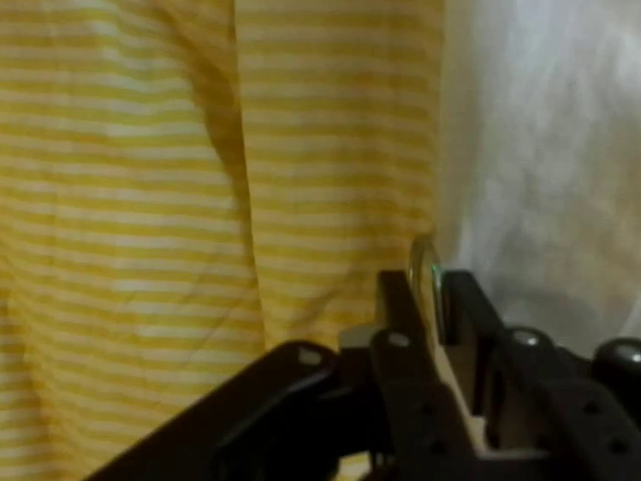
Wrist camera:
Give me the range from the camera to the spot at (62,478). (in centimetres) 26.5 cm.
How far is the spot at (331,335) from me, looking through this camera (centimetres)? 20.7 cm.
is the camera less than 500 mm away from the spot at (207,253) Yep.
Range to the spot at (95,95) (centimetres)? 20.9 cm.
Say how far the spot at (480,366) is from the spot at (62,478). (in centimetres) 20.7 cm.
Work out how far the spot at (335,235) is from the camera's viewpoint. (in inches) 7.8 in.
